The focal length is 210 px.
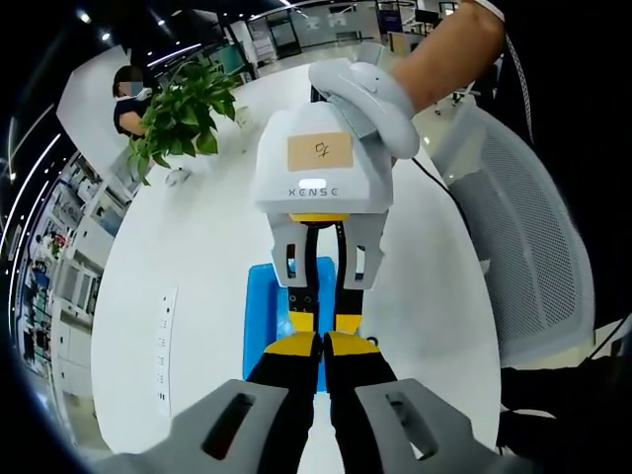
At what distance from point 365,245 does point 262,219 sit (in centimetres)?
29.8

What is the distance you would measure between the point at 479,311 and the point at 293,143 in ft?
1.036

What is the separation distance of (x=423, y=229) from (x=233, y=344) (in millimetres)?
359

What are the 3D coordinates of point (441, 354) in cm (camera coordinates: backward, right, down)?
(-21.2, 16.2, 15.5)

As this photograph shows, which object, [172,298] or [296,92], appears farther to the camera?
[296,92]

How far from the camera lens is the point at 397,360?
0.737 ft

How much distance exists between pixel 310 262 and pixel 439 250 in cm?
23.1

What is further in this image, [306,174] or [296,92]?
[296,92]

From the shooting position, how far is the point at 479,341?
202 millimetres

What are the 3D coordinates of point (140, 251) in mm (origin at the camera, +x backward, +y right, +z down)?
(-472, -561, 42)

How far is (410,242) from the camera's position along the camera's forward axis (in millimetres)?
307

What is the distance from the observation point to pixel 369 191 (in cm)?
7.9

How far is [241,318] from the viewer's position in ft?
0.997

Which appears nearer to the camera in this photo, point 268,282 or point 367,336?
point 367,336

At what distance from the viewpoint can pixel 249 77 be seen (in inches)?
52.34

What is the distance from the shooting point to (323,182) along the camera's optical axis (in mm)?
77

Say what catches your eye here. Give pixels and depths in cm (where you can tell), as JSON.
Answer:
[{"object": "container", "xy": [259, 307], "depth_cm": 27.8}, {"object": "mesh office chair", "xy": [533, 227]}]

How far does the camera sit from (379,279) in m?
0.289
